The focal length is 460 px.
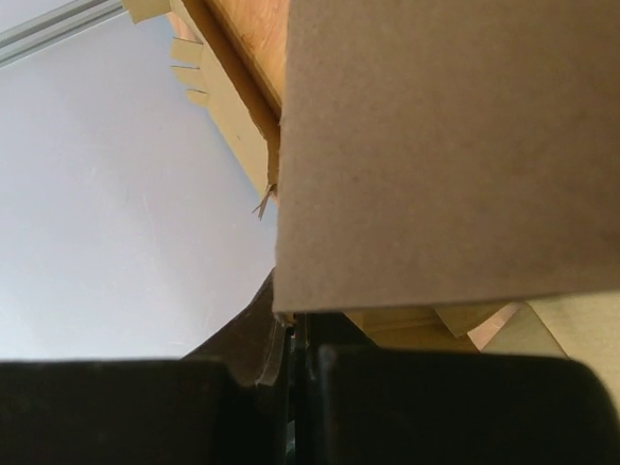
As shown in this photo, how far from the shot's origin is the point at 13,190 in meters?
0.664

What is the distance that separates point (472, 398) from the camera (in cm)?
3.3

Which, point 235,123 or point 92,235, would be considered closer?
point 235,123

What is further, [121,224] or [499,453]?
[121,224]

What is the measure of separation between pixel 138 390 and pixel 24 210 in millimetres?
762

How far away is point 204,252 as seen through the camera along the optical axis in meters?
0.726

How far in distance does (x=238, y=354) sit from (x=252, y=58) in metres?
0.379

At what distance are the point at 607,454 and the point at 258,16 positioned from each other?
36.2 centimetres

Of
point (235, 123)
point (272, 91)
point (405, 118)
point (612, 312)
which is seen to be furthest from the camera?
point (235, 123)

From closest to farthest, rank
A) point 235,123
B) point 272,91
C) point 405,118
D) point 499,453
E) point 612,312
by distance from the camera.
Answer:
point 499,453 < point 405,118 < point 612,312 < point 272,91 < point 235,123

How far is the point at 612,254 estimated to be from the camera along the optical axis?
0.067 meters

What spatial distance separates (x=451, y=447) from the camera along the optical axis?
31 mm

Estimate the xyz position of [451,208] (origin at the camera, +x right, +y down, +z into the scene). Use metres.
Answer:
(0.022, -0.004, 0.073)

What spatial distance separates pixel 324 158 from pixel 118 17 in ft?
2.501

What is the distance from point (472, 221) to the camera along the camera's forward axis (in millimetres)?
72

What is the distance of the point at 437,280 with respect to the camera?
0.236 ft

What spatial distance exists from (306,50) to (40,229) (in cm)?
71.9

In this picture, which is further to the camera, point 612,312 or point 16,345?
point 16,345

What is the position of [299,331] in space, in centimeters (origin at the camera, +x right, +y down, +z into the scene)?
(-0.2, 2.0, 9.2)

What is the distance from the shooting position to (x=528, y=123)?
0.235 ft

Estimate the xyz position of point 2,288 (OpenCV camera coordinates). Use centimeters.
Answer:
(-46.0, 8.3, 66.1)

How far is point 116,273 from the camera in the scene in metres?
0.697

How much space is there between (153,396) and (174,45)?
58.1 cm
